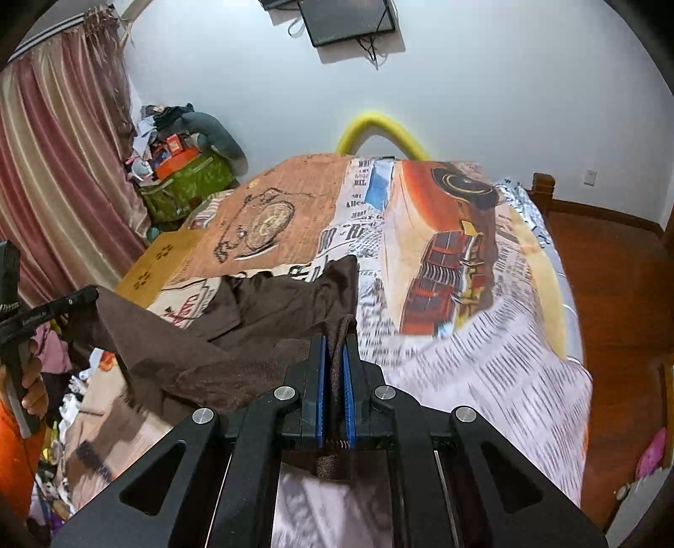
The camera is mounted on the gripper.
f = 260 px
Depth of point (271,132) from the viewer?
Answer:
Point (271,132) sits 1362 mm from the camera.
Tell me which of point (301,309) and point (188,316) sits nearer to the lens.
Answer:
Between point (301,309) and point (188,316), the one that comes first in depth is point (301,309).
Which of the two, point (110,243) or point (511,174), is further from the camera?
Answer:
In this photo, of point (110,243) and point (511,174), the more distant one is point (110,243).
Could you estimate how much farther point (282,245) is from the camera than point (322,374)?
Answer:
From the camera, point (282,245) is more distant than point (322,374) by 404 mm.
